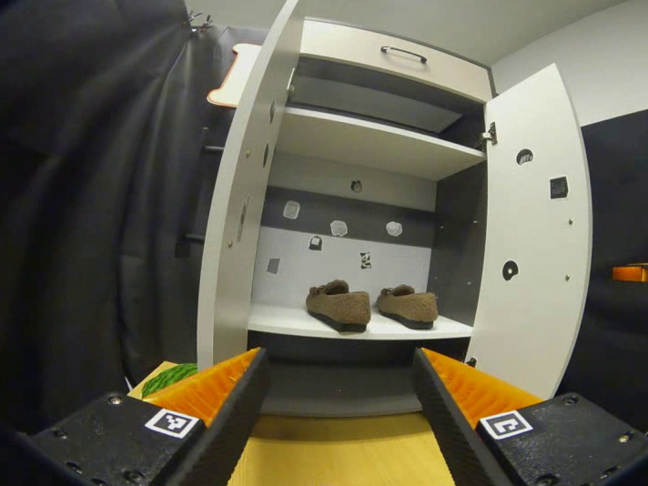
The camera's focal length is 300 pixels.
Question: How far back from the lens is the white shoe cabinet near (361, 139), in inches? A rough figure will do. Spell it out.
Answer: Twenty-three inches.

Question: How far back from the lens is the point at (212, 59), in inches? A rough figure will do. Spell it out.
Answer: Twenty-nine inches.

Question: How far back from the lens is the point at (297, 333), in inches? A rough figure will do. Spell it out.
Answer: Eighteen inches.

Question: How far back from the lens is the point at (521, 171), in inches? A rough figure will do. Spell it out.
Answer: Seventeen inches.

